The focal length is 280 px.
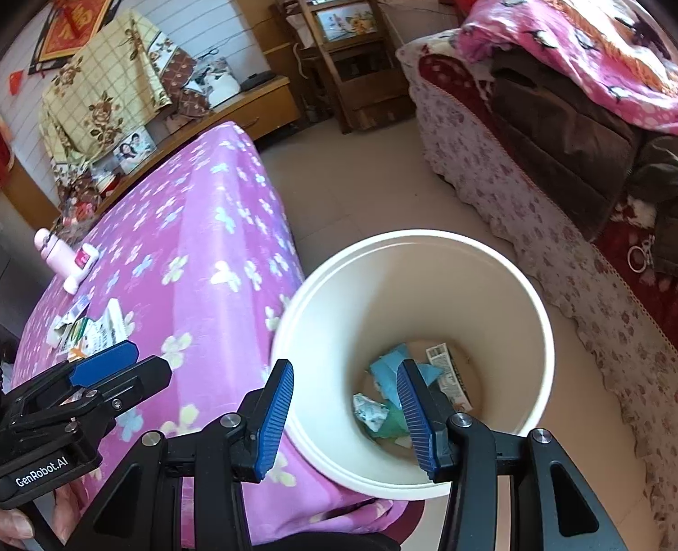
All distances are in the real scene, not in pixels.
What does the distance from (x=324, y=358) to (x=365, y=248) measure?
150 millimetres

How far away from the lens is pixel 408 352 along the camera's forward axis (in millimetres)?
453

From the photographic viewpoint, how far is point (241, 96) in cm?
121.9

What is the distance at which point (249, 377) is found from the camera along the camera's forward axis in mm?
186

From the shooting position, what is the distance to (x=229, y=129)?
60.6cm

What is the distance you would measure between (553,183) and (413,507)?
0.57 m

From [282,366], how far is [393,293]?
274 mm

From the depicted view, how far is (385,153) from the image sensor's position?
1.10 meters

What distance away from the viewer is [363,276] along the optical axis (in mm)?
333

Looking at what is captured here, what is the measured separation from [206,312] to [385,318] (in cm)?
26.7

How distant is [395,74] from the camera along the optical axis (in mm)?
1083

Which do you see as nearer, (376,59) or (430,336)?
(430,336)

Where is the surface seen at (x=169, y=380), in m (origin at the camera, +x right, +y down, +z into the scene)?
(-0.093, 0.055, 0.123)

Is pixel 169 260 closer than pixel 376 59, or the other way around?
pixel 169 260

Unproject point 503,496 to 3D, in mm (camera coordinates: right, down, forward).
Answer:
(316, 411, 331)

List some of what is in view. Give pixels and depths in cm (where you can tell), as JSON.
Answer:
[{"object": "white bucket", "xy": [508, 292], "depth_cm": 24.2}, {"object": "small printed box", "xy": [448, 373], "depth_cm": 38.0}, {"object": "crumpled ball", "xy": [369, 410], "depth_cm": 37.9}, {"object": "pink bottle", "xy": [52, 252]}]

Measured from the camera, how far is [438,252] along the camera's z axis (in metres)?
0.29

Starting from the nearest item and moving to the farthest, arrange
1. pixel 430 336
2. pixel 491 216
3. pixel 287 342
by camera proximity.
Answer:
pixel 287 342 → pixel 430 336 → pixel 491 216
